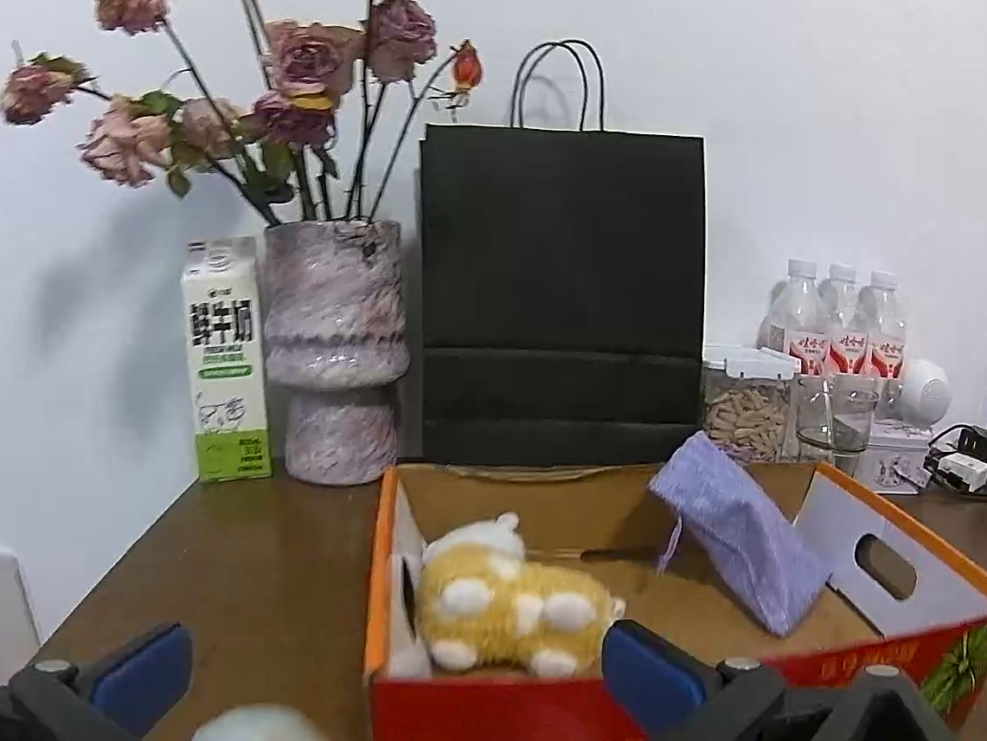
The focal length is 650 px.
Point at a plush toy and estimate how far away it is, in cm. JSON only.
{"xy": [487, 608], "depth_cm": 30.8}
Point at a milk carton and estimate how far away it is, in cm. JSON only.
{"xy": [218, 292], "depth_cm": 57.0}
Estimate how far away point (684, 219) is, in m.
0.496
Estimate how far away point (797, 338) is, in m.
0.577
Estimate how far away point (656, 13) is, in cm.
52.7
